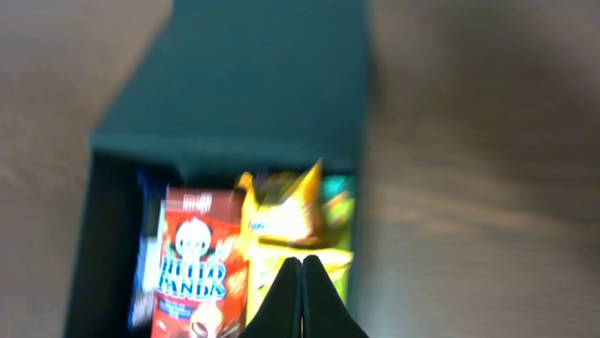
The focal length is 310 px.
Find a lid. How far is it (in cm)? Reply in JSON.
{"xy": [245, 90], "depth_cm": 22.3}
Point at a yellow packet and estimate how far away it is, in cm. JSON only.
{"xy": [267, 256], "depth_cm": 21.0}
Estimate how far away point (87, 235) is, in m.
0.220
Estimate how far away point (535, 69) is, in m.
0.250
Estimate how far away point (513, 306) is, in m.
0.229
